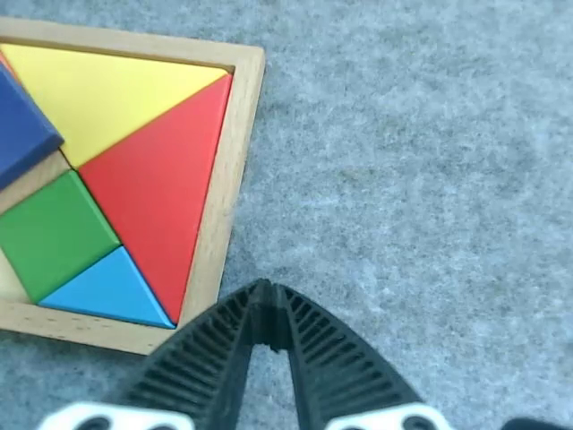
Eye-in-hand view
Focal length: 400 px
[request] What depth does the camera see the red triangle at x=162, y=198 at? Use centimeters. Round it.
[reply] The depth is 14 cm.
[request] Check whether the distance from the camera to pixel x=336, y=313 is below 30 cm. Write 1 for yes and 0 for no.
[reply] 1
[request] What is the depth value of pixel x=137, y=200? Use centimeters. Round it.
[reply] Pixel x=137, y=200 sits about 14 cm away.
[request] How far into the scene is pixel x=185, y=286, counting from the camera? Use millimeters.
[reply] The camera is 136 mm from pixel x=185, y=286.
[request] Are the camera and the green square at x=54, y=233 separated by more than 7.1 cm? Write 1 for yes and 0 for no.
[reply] 1
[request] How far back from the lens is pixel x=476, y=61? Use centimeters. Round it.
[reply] 16 cm, roughly.
